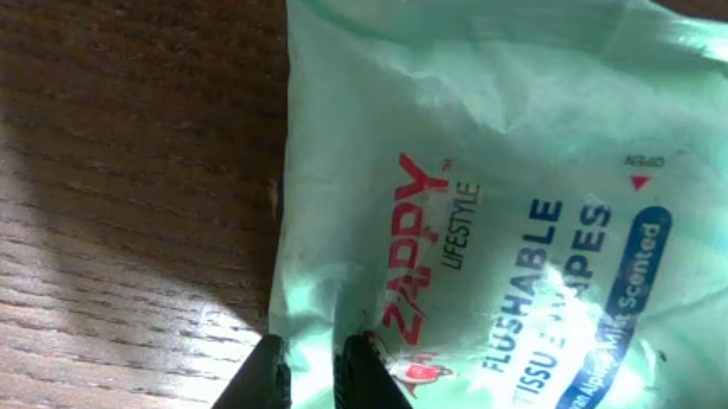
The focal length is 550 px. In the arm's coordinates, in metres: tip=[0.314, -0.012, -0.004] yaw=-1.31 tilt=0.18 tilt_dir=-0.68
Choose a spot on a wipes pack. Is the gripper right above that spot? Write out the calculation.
Wipes pack: at (564, 152)
Going straight down, the gripper lands at: (302, 365)
Error right in the picture ≈ 0.038 m
Error up in the picture ≈ 0.039 m
Picture right, in the arm's axes = (cos(yaw), sin(yaw)) = (cos(-1.31), sin(-1.31)) = (0.258, -0.966)
Picture up, in the arm's axes = (-sin(yaw), cos(yaw)) = (0.966, 0.258)
Move = error right × picture right + error up × picture up = 0.038 × (0.258, -0.966) + 0.039 × (0.966, 0.258) = (0.047, -0.027) m
Target = tip + move = (0.314, -0.012) + (0.047, -0.027) = (0.361, -0.039) m
Distance to move = √(0.047² + (-0.027)²) = 0.054 m
Lined up (within 0.02 m)? 0.054 ≥ 0.02, so no
